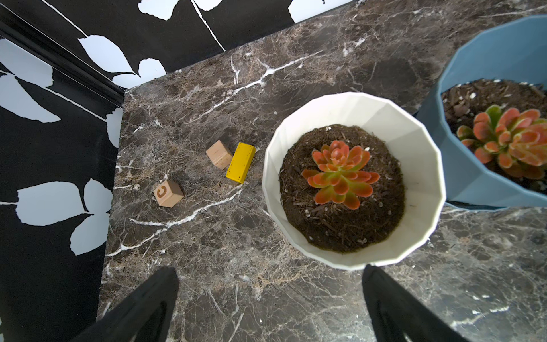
Estimate how far from the lens the wooden block @ (168,193) is. [m]
0.310
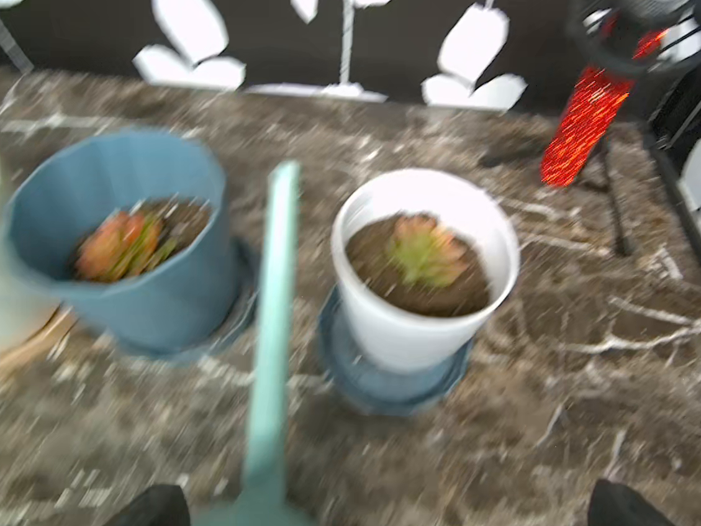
Estimate how far from the lens point (42,138) is. [m]
0.510
